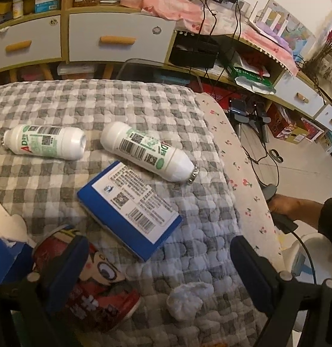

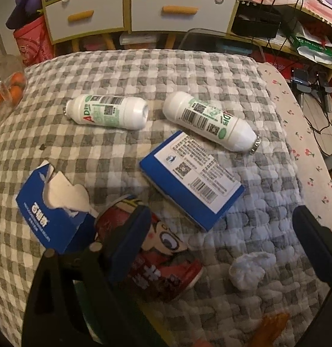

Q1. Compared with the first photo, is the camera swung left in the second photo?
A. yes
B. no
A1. A. yes

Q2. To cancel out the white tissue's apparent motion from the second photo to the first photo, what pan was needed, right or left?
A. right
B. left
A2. B. left

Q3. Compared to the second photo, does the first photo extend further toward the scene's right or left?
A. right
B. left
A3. A. right

